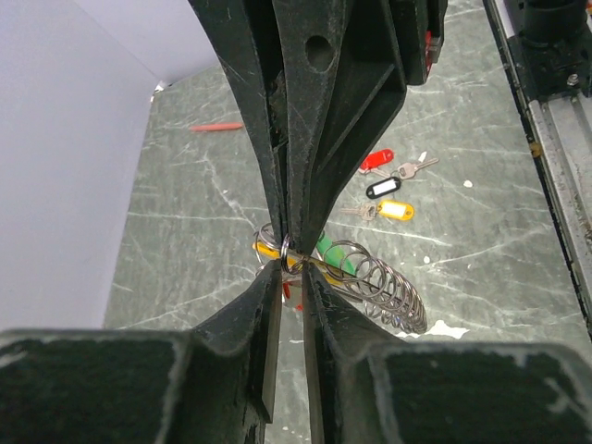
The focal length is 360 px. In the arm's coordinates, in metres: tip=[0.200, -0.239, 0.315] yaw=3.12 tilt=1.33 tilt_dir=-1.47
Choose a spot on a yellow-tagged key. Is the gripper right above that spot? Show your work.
Yellow-tagged key: pixel (389, 208)
Going straight down, the gripper lands at: (429, 345)
Offset right in the image ~ -0.025 m
Offset up in the image ~ 0.171 m
Image right, in the arm's axes = (cos(yaw), sin(yaw)) = (cos(3.12), sin(3.12)) = (-1.000, 0.022)
Image up, in the arm's axes = (-sin(yaw), cos(yaw)) = (-0.022, -1.000)
Move = offset right * image right + offset up * image up = -0.025 * (-1.000, 0.022) + 0.171 * (-0.022, -1.000) = (0.021, -0.172) m
New position = tip + move = (0.200, -0.239) + (0.021, -0.172) = (0.221, -0.411) m
Distance to move = sqrt(0.021**2 + (-0.172)**2) = 0.173 m
Lined up (within 0.02 m)? 0.173 >= 0.02, so no
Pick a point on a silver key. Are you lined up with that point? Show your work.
Silver key: pixel (408, 170)
Going straight down, the gripper lands at: (429, 345)
Offset right in the image ~ 0.005 m (measured in the arm's xy plane; from this camera angle, the point appears left of the landing spot)
Offset up in the image ~ 0.221 m
Image right, in the arm's axes = (cos(yaw), sin(yaw)) = (cos(3.12), sin(3.12)) = (-1.000, 0.022)
Image up, in the arm's axes = (-sin(yaw), cos(yaw)) = (-0.022, -1.000)
Move = offset right * image right + offset up * image up = 0.005 * (-1.000, 0.022) + 0.221 * (-0.022, -1.000) = (-0.010, -0.221) m
New position = tip + move = (0.200, -0.239) + (-0.010, -0.221) = (0.190, -0.460) m
Distance to move = sqrt((-0.010)**2 + (-0.221)**2) = 0.221 m
Lined up (within 0.02 m)? 0.221 >= 0.02, so no
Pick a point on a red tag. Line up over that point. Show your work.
Red tag: pixel (383, 156)
Going straight down, the gripper lands at: (429, 345)
Offset right in the image ~ -0.025 m
Offset up in the image ~ 0.254 m
Image right, in the arm's axes = (cos(yaw), sin(yaw)) = (cos(3.12), sin(3.12)) = (-1.000, 0.022)
Image up, in the arm's axes = (-sin(yaw), cos(yaw)) = (-0.022, -1.000)
Move = offset right * image right + offset up * image up = -0.025 * (-1.000, 0.022) + 0.254 * (-0.022, -1.000) = (0.019, -0.255) m
New position = tip + move = (0.200, -0.239) + (0.019, -0.255) = (0.219, -0.494) m
Distance to move = sqrt(0.019**2 + (-0.255)**2) = 0.256 m
Lined up before moving (within 0.02 m)? 0.256 >= 0.02, so no
